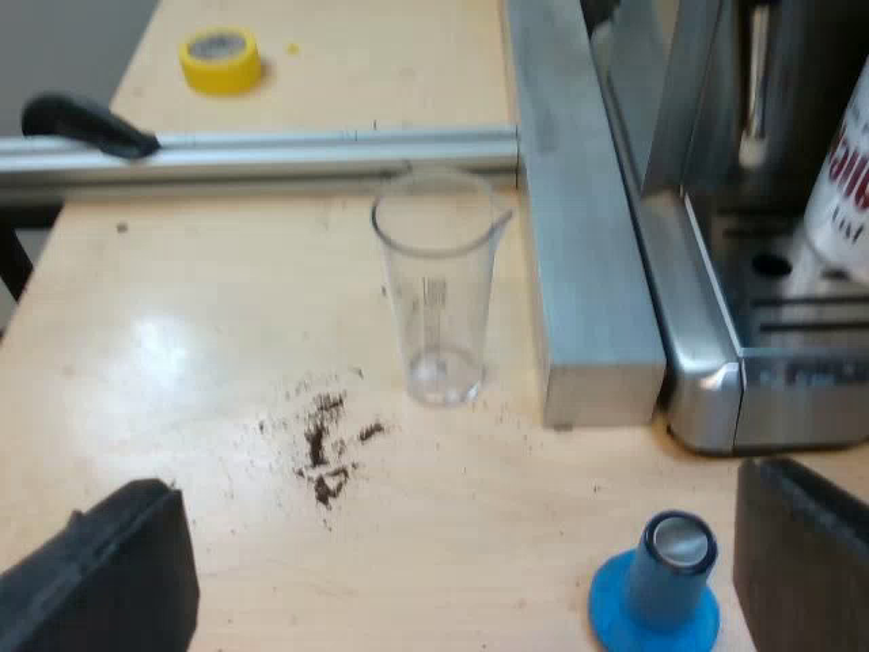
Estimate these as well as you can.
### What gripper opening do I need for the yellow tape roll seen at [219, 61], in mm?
Around 56 millimeters, I'd say.

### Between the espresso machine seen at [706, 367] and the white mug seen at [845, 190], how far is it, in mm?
~100 millimeters

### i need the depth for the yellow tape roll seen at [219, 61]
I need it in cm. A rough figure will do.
That's 58 centimeters.

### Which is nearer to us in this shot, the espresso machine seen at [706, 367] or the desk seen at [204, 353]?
The closer one is the espresso machine.

